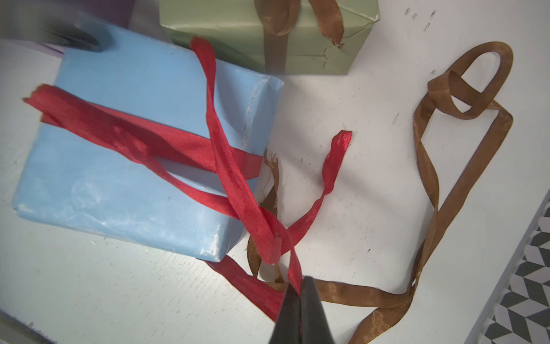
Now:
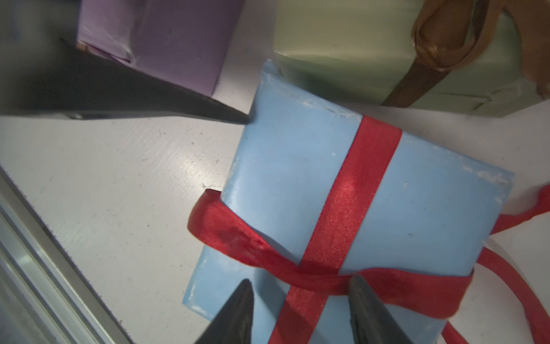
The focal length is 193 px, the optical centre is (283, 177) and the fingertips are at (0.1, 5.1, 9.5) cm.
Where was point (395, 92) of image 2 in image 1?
[267, 57]
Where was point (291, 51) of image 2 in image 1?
[176, 24]
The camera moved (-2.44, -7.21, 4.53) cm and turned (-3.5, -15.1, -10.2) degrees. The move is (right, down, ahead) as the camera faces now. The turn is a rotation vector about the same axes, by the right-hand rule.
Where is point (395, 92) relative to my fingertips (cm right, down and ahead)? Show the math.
In image 1: (267, 57)
Lens distortion: small, but non-square pixels can throw off triangulation
Depth: about 13.8 cm
Right of the camera: about 8.0 cm
Down from the camera: about -5.7 cm
From the fingertips = (right, down, depth) - fingertips = (8.0, -5.7, 13.8) - (0.1, 5.1, 9.5) = (7.9, -10.8, 4.3) cm
Is that point where the fingertips would close? no
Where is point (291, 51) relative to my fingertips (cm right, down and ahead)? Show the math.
In image 1: (176, 24)
Lens distortion: small, but non-square pixels can throw off triangulation
Depth: about 11.4 cm
Right of the camera: about 0.4 cm
Down from the camera: about -7.0 cm
From the fingertips = (right, down, depth) - fingertips = (0.4, -7.0, 11.4) - (0.1, 5.1, 9.5) = (0.3, -12.1, 1.9) cm
Is that point where the fingertips would close? no
